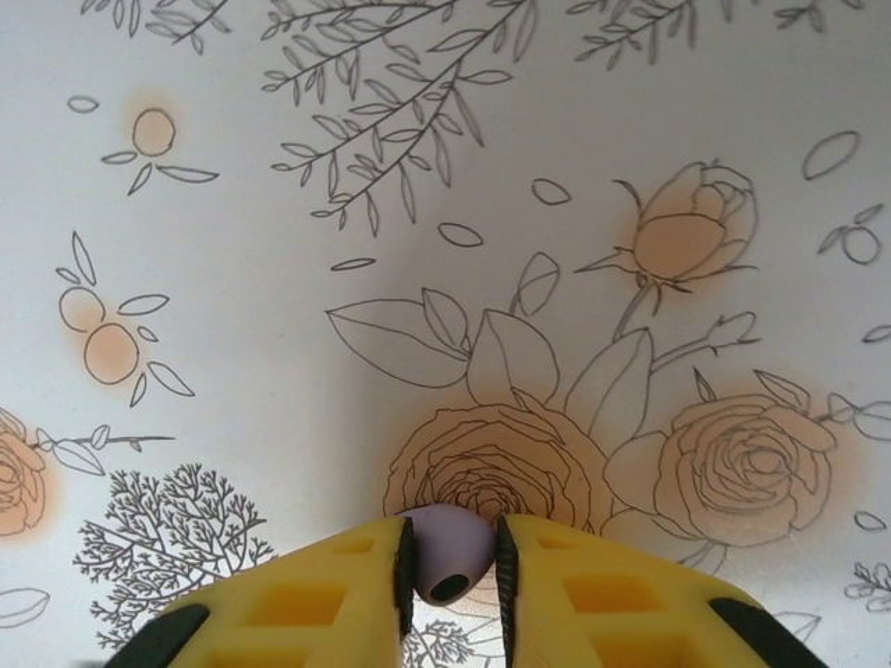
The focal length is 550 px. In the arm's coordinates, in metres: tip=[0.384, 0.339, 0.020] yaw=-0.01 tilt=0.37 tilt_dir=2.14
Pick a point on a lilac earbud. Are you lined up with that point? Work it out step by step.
Lilac earbud: at (446, 543)
Spot straight below the gripper: (456, 540)
Offset right in the image ≈ -0.001 m
Offset up in the image ≈ 0.001 m
Image right, in the arm's axes = (cos(yaw), sin(yaw)) = (cos(-0.01), sin(-0.01)) = (1.000, -0.010)
Image up, in the arm's axes = (-sin(yaw), cos(yaw)) = (0.010, 1.000)
Move = offset right × image right + offset up × image up = -0.001 × (1.000, -0.010) + 0.001 × (0.010, 1.000) = (-0.001, 0.001) m
New position = tip + move = (0.384, 0.339) + (-0.001, 0.001) = (0.383, 0.340) m
Length of the move = √((-0.001)² + 0.001²) = 0.001 m
Lined up (within 0.02 m)? 0.001 < 0.02, so yes
